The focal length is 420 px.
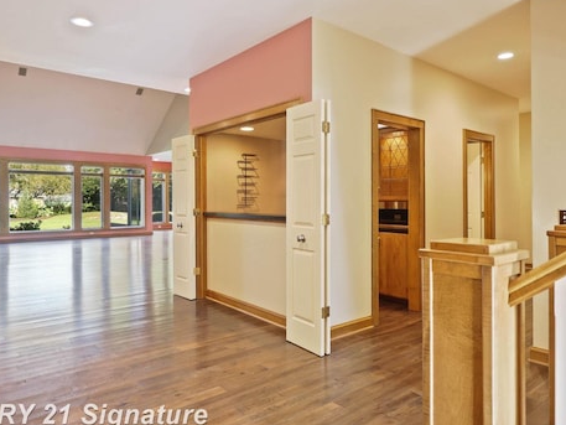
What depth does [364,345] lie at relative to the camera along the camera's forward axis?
3.63m

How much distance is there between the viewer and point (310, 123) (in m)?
3.39

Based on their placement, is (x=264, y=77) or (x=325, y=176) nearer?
(x=325, y=176)

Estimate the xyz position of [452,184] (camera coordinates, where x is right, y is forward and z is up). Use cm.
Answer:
(200, 504, 34)

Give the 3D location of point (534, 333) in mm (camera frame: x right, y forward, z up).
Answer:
(1928, 3361, -928)

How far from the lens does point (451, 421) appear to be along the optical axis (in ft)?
4.19

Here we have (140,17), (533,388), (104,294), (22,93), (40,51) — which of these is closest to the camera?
(533,388)

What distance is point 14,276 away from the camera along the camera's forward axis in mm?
6394

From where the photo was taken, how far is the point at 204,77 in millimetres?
4955

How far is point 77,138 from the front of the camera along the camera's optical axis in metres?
12.0

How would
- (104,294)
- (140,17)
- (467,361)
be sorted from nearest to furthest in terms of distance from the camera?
(467,361)
(140,17)
(104,294)

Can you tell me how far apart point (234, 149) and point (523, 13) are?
4.44 m

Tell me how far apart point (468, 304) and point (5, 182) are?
1354cm

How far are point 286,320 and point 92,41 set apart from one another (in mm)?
3295

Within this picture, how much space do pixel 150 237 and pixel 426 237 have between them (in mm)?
10165

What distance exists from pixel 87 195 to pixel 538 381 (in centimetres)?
1308

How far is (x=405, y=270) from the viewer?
4904 mm

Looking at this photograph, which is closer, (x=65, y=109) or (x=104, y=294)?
(x=104, y=294)

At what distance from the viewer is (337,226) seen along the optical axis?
377cm

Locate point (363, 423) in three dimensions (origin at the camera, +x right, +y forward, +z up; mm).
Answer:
(441, 2393, -1161)

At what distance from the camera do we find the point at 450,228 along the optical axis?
5.03 meters

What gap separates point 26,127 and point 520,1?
1162cm
